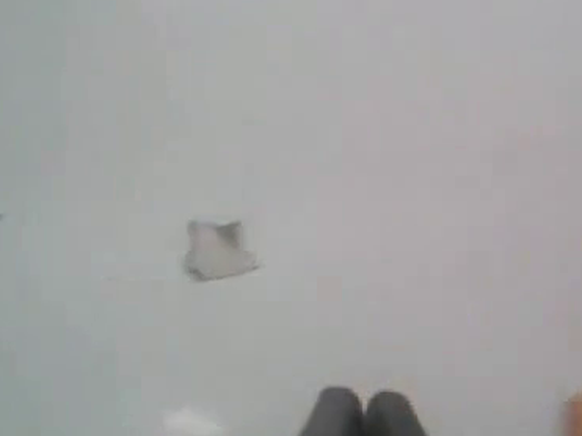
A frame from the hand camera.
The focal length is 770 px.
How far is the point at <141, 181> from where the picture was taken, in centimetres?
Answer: In this image, the depth of the point at <141, 181> is roughly 25.3cm.
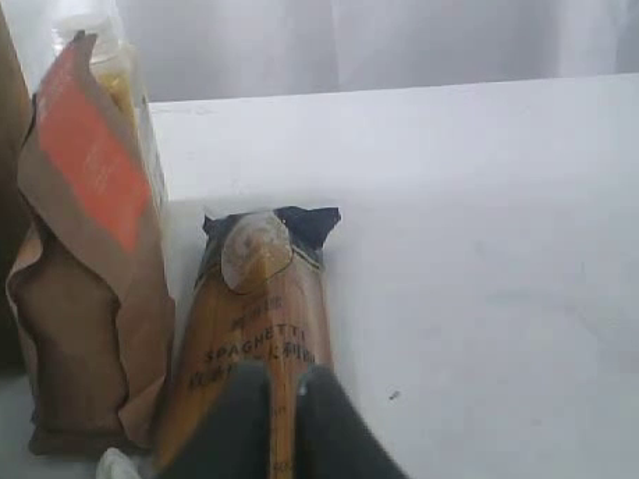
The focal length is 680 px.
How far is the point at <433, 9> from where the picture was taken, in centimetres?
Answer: In this image, the depth of the point at <433, 9> is roughly 71.2cm.
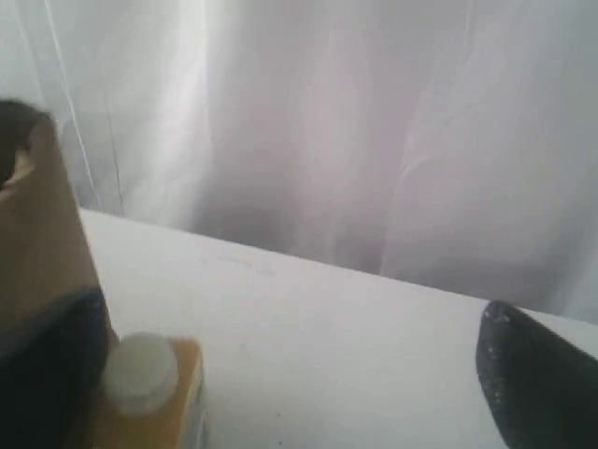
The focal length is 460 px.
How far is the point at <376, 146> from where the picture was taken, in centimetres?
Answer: In this image, the depth of the point at <376, 146> is roughly 51.2cm.
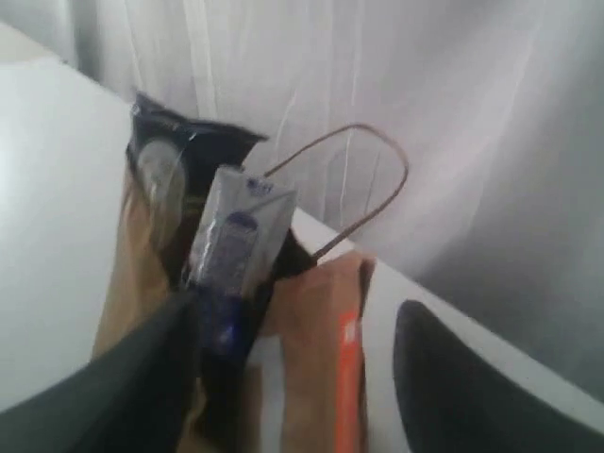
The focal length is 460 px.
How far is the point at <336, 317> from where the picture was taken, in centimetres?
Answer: In this image, the depth of the point at <336, 317> is roughly 18.4cm.
